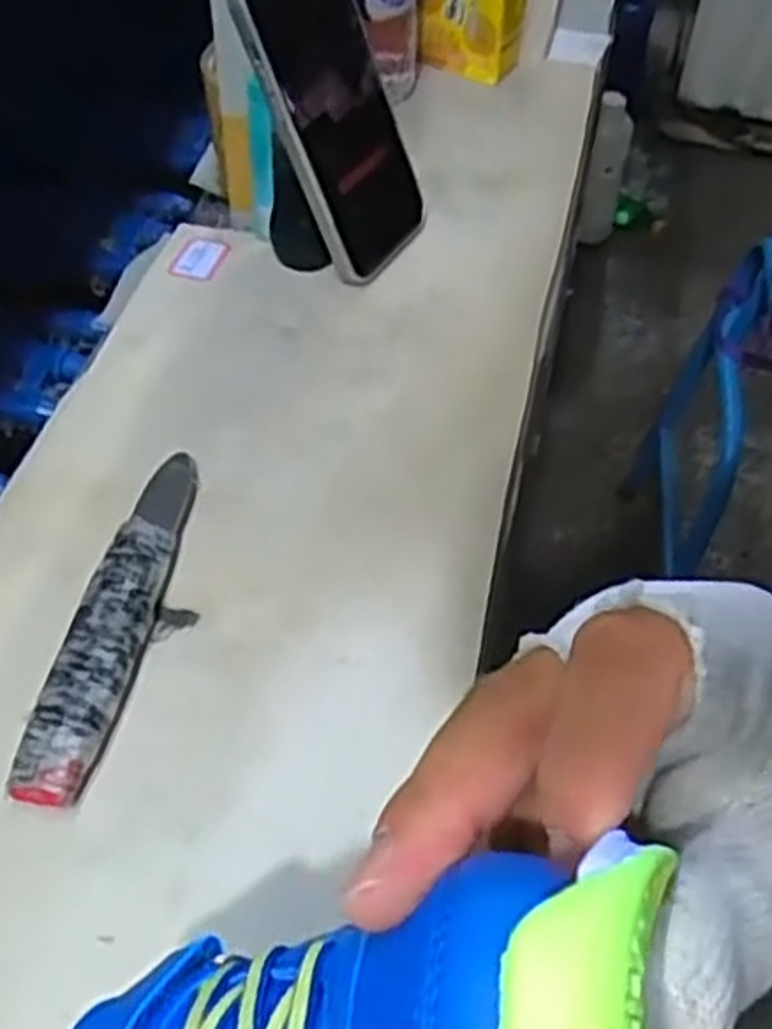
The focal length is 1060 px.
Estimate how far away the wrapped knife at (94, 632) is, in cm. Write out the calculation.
Edge pixels: (189, 454), (33, 804)
True span parallel to the image plane ≈ 15.2 cm
Span in pixels = √((189 − 33)² + (804 − 454)²) = 383 px
Depth = focal length × true span ÷ span in pixels = 1060 × 15.2 ÷ 383 = 42.1 cm
